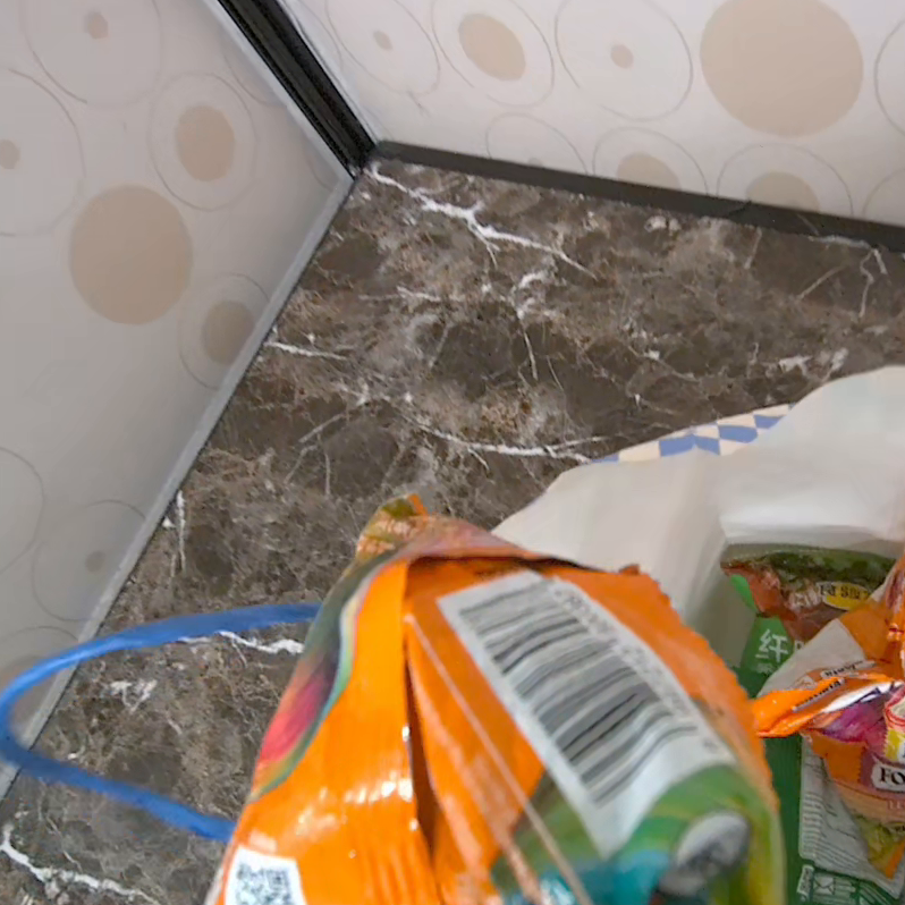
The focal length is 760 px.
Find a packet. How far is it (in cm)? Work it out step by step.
Pixel: (509, 759)
Edges: (240, 818), (775, 818)
Apparent size = 775 − 240 = 535 px
Actual size ≈ 5.9 cm
Distance from the camera = focal length × actual size / apparent size = 760 × 5.9 / 535 = 8.4 cm
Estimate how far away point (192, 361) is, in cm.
69.8
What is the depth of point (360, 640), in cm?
9.2
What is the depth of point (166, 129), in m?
0.622
